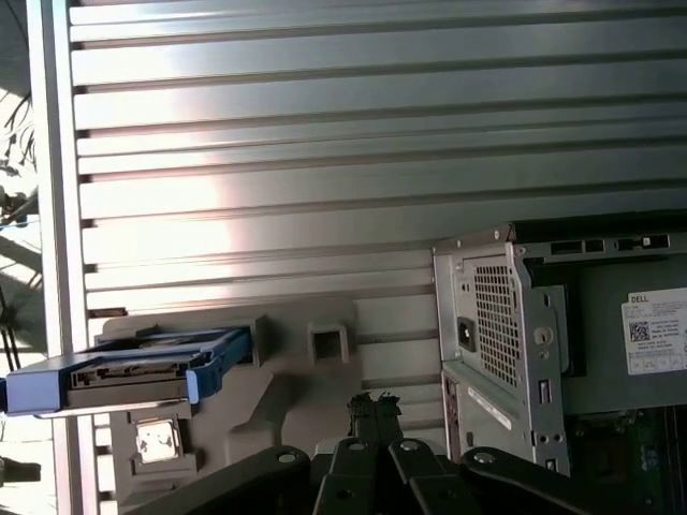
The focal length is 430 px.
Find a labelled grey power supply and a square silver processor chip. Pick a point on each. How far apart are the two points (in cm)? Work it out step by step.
Labelled grey power supply: pixel (564, 311), depth ≈ 20.6 cm
Square silver processor chip: pixel (156, 437), depth ≈ 34.7 cm
Difference in the image plane ≈ 28.8 cm
Depth difference = 34.7 - 20.6 = 14.1 cm
Distance = sqrt(difference in the image plane^2 + depth difference^2) = sqrt(28.8^2 + 14.1^2) = 32.1 cm
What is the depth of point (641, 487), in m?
0.359
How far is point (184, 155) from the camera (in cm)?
37.2
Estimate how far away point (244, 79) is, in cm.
37.5
